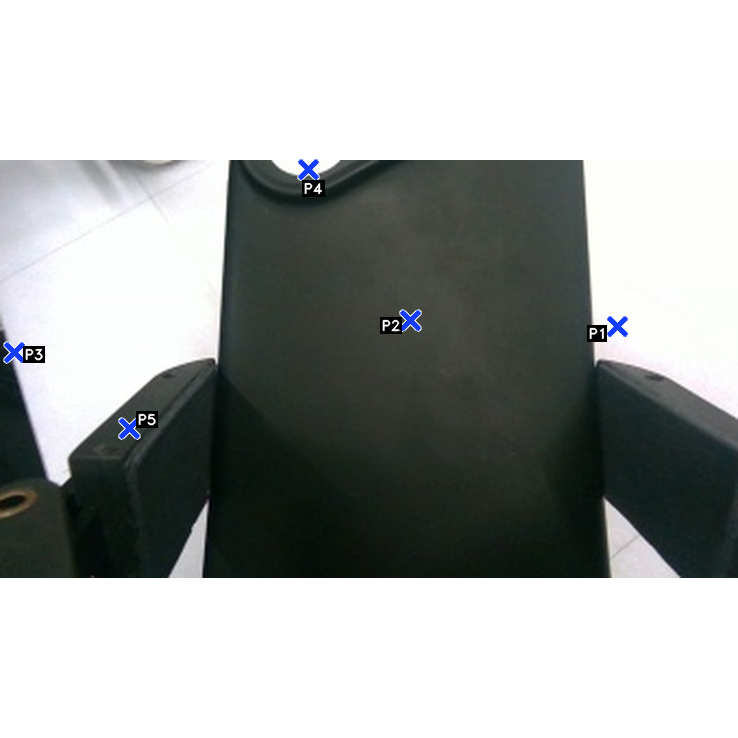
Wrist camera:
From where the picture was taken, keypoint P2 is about 3 inches away.
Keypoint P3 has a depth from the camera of 10 inches.
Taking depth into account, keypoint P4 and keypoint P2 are 9 inches apart.
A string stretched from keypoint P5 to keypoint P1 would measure 8 inches.
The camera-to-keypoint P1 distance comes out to 8 inches.
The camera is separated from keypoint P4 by 11 inches.
